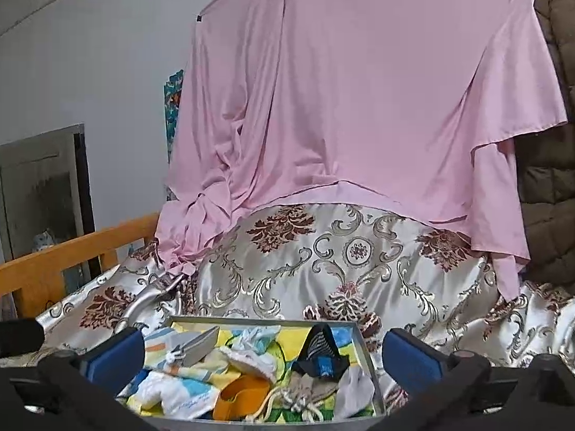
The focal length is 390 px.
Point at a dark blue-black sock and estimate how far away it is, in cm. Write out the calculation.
Location: (321, 353)
Endpoints: (303, 344), (348, 368)
Apparent size = sqrt((348 - 303)^2 + (368 - 344)^2) = 51 px
Physical size: about 7.9 cm
Distance = focal length * physical size / apparent size = 390 * 7.9 / 51 = 60.4 cm
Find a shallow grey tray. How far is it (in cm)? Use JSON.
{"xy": [259, 427], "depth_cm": 47.4}
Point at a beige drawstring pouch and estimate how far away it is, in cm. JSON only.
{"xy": [306, 392], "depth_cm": 51.9}
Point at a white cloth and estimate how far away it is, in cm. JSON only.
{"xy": [182, 392], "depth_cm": 49.0}
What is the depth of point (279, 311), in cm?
73.5
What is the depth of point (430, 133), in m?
1.032
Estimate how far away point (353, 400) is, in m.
0.495
